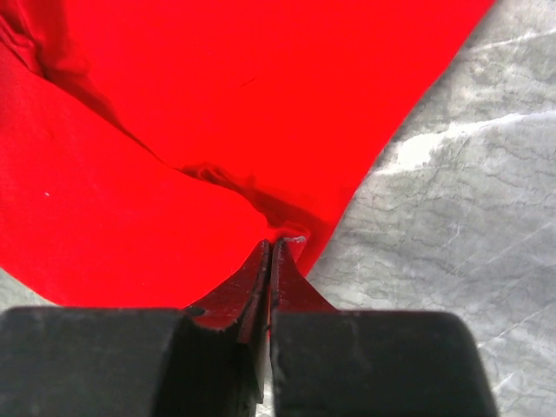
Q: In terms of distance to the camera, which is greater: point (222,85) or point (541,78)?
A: point (222,85)
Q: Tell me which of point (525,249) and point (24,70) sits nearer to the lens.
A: point (525,249)
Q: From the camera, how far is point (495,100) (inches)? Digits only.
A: 5.4
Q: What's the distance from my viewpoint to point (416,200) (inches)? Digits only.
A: 6.2
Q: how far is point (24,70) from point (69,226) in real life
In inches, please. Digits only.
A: 4.0
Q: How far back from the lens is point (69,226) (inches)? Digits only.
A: 9.3
